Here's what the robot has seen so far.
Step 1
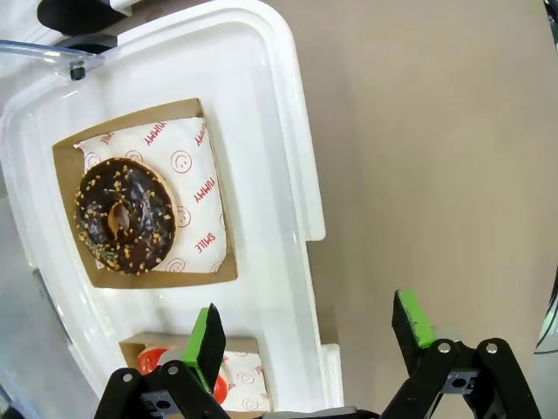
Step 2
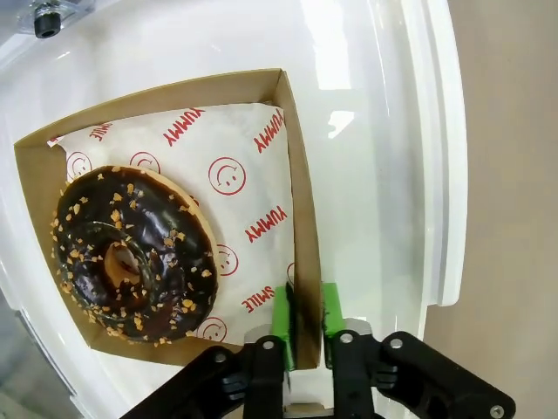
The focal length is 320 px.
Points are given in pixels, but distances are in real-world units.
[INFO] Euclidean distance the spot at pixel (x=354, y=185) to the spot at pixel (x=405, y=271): 4.9 cm
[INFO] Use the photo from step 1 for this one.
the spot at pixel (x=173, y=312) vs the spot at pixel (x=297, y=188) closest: the spot at pixel (x=297, y=188)
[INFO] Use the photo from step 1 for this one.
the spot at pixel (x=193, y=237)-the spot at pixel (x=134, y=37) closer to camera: the spot at pixel (x=134, y=37)
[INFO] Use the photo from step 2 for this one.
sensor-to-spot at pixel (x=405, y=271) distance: 14.2 cm
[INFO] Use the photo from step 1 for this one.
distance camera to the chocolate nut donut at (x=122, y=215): 23.0 cm
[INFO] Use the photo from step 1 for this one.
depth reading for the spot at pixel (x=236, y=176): 23.4 cm
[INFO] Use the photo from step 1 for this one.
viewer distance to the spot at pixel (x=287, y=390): 29.1 cm
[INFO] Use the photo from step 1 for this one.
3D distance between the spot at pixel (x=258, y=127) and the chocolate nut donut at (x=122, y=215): 12.6 cm
